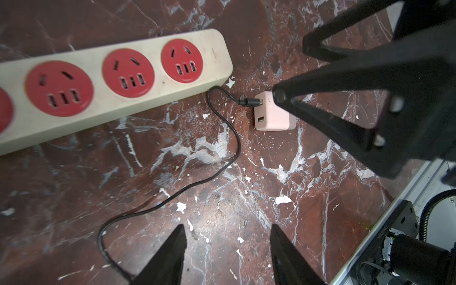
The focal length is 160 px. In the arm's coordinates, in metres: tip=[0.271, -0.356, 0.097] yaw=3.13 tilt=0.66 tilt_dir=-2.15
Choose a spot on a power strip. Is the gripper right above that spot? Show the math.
Power strip: at (49, 116)
Going straight down, the gripper lands at: (196, 197)
Offset right in the picture: about -0.109 m
Offset up in the picture: about 0.069 m
Picture right, in the arm's axes = (cos(yaw), sin(yaw)) = (cos(3.13), sin(3.13)) = (-1.000, 0.012)
Picture up, in the arm's axes = (-sin(yaw), cos(yaw)) = (-0.012, -1.000)
Move = offset right * picture right + offset up * picture up = -0.109 * (-1.000, 0.012) + 0.069 * (-0.012, -1.000) = (0.108, -0.070) m
Goal = tip + move = (0.271, -0.356) + (0.108, -0.070) = (0.379, -0.426) m
Distance to move = sqrt(0.108^2 + (-0.070)^2) = 0.129 m
Lined up (within 0.02 m)? 0.129 >= 0.02, so no
